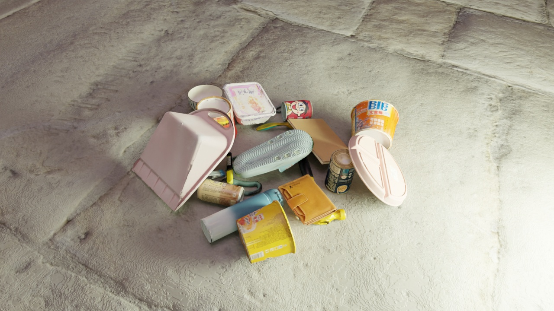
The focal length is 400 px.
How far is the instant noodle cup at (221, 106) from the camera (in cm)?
123.0
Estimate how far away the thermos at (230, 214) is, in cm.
101.7
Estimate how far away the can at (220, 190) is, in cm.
106.2
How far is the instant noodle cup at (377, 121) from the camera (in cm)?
123.1
